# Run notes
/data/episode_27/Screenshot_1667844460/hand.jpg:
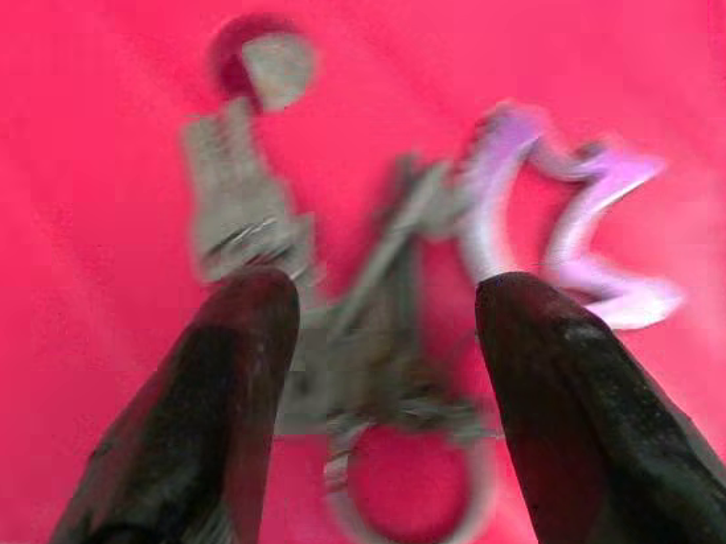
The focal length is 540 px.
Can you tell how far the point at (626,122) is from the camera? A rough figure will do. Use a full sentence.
From where the picture was taken, the point at (626,122) is about 13 cm away.
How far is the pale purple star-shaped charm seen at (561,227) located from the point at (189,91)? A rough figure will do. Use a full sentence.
The straight-line distance between the pale purple star-shaped charm seen at (561,227) and the point at (189,91) is 10 cm.
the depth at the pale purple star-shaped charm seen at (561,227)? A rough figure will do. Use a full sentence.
Looking through the camera, the pale purple star-shaped charm seen at (561,227) is about 12 cm away.
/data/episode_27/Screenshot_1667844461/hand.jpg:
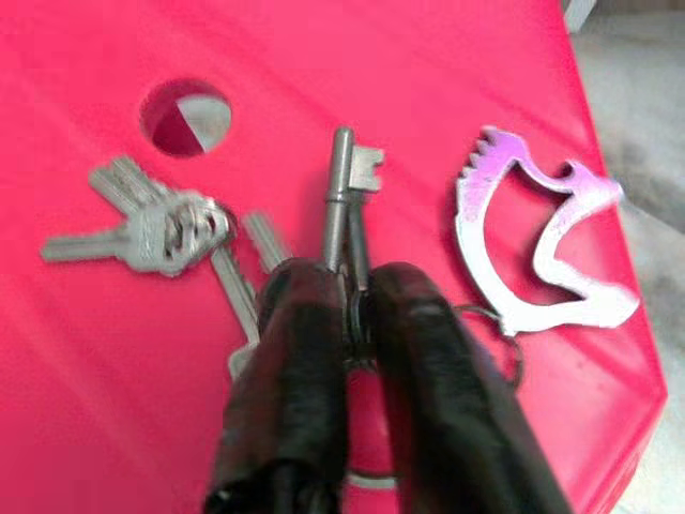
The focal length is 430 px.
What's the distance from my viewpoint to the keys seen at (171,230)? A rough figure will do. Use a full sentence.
Looking through the camera, the keys seen at (171,230) are about 12 cm away.
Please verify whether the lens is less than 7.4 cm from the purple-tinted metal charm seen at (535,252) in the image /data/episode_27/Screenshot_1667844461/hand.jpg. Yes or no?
no
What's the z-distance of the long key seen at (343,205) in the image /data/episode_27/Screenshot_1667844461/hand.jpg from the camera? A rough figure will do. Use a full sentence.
The distance between the lens and the long key seen at (343,205) in the image /data/episode_27/Screenshot_1667844461/hand.jpg is 12 cm.
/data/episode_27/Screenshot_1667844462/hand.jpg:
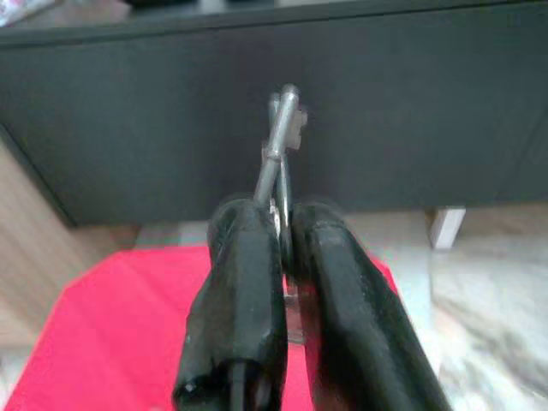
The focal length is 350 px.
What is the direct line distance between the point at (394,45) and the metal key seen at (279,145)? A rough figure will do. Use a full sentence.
A string stretched from the point at (394,45) to the metal key seen at (279,145) would measure 36 cm.
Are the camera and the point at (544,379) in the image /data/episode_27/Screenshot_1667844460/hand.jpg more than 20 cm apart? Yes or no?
no
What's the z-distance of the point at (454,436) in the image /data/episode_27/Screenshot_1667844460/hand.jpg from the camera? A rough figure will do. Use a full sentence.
Seen from the camera, the point at (454,436) in the image /data/episode_27/Screenshot_1667844460/hand.jpg lies at a depth of 11 cm.
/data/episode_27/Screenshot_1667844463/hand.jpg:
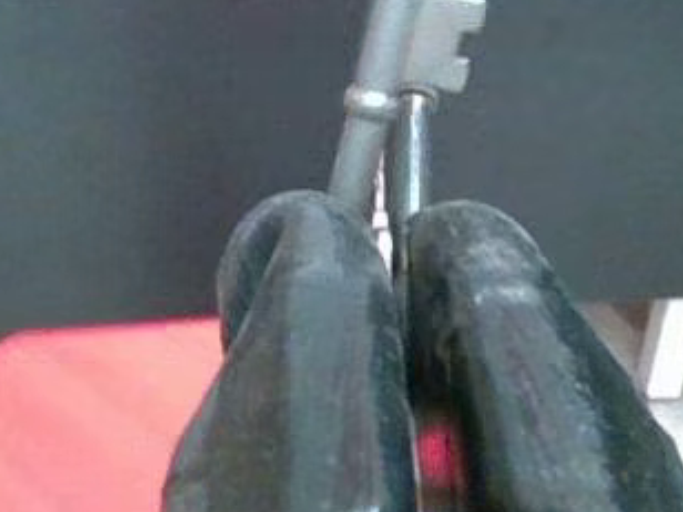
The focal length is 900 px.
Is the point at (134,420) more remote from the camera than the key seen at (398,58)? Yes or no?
yes
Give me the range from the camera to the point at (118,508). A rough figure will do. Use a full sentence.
Looking through the camera, the point at (118,508) is about 32 cm away.
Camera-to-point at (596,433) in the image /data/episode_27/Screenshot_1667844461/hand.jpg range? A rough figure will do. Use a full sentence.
By my estimate, the point at (596,433) in the image /data/episode_27/Screenshot_1667844461/hand.jpg is 10 cm from the camera.
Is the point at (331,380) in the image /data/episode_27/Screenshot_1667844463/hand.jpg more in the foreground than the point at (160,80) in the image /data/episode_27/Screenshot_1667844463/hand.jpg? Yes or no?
yes
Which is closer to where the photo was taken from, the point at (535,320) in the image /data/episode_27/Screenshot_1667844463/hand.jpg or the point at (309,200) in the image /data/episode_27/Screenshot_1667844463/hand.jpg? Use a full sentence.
Between the point at (535,320) in the image /data/episode_27/Screenshot_1667844463/hand.jpg and the point at (309,200) in the image /data/episode_27/Screenshot_1667844463/hand.jpg, the one that comes first in depth is the point at (535,320) in the image /data/episode_27/Screenshot_1667844463/hand.jpg.
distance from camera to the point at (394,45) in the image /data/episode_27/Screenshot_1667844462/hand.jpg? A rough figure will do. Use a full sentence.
The range from the camera to the point at (394,45) in the image /data/episode_27/Screenshot_1667844462/hand.jpg is 38 cm.
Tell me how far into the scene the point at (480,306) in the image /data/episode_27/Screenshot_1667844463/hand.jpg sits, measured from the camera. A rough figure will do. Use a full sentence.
The estimated depth of the point at (480,306) in the image /data/episode_27/Screenshot_1667844463/hand.jpg from the camera is 7 cm.
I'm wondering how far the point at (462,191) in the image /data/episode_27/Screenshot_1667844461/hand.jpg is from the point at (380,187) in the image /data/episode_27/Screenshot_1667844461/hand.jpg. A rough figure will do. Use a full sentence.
The distance of the point at (380,187) in the image /data/episode_27/Screenshot_1667844461/hand.jpg from the point at (462,191) in the image /data/episode_27/Screenshot_1667844461/hand.jpg is about 2 cm.
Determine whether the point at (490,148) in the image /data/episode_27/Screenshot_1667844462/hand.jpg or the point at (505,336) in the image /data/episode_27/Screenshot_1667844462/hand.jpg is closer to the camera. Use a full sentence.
For the point at (490,148) in the image /data/episode_27/Screenshot_1667844462/hand.jpg versus the point at (505,336) in the image /data/episode_27/Screenshot_1667844462/hand.jpg, closer to the camera is the point at (490,148) in the image /data/episode_27/Screenshot_1667844462/hand.jpg.
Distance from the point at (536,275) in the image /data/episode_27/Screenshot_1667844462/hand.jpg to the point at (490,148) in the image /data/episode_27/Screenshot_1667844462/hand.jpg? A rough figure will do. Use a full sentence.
Going straight from the point at (490,148) in the image /data/episode_27/Screenshot_1667844462/hand.jpg to the point at (536,275) in the image /data/episode_27/Screenshot_1667844462/hand.jpg covers 41 cm.
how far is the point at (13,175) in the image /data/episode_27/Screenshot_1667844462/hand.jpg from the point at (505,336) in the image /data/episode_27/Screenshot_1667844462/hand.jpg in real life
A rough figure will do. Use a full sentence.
The point at (13,175) in the image /data/episode_27/Screenshot_1667844462/hand.jpg lies at a distance from the point at (505,336) in the image /data/episode_27/Screenshot_1667844462/hand.jpg of about 88 cm.
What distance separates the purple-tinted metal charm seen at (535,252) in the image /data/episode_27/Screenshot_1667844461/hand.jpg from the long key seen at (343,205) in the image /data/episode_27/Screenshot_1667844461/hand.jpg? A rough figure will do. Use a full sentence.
From the purple-tinted metal charm seen at (535,252) in the image /data/episode_27/Screenshot_1667844461/hand.jpg to the long key seen at (343,205) in the image /data/episode_27/Screenshot_1667844461/hand.jpg it is 5 cm.
